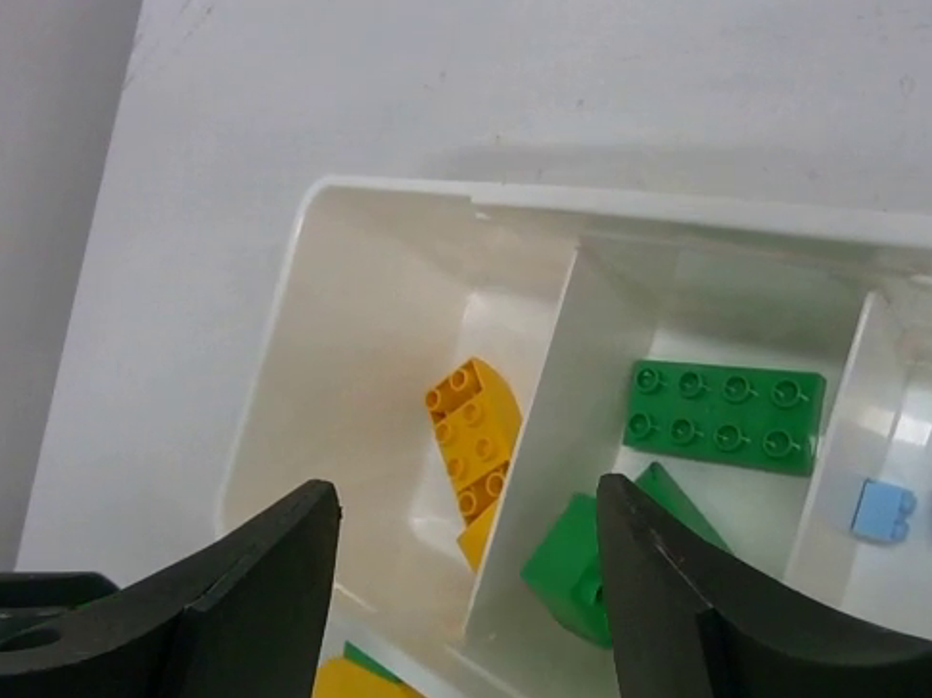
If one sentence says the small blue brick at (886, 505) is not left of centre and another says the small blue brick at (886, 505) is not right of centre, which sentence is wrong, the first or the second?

the second

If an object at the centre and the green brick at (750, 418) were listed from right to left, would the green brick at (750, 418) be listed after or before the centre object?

before

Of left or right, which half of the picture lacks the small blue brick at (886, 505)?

left

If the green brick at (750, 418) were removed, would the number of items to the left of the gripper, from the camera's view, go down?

no

